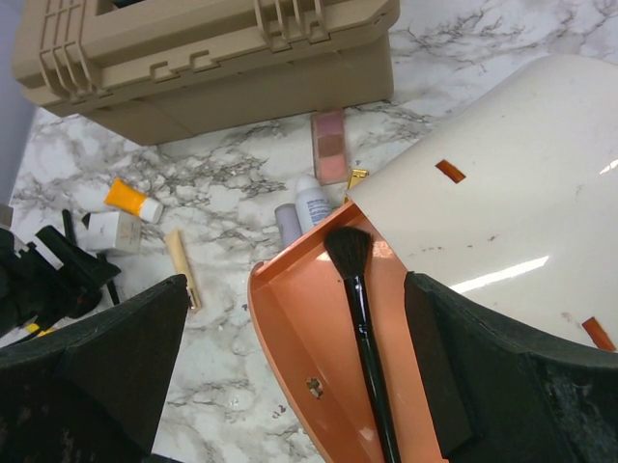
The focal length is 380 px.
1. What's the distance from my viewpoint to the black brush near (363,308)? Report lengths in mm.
275 millimetres
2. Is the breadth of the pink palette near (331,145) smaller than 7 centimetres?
yes
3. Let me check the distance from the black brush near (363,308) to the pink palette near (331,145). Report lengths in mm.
296 millimetres
